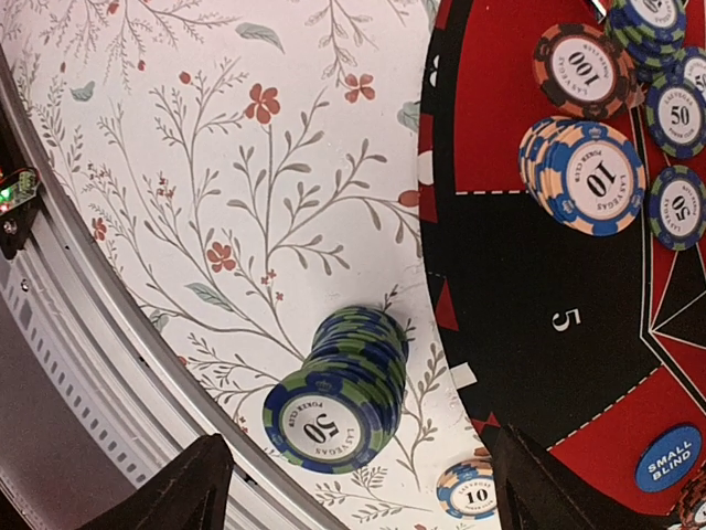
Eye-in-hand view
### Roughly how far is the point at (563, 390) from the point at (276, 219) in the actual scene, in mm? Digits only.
159

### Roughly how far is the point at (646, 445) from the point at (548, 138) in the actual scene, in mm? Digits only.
177

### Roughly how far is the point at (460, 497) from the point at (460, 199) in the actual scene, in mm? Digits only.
151

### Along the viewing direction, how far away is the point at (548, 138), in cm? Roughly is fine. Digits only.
12

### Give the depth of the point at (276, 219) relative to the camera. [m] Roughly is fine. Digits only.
0.17

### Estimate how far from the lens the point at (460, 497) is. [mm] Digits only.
167

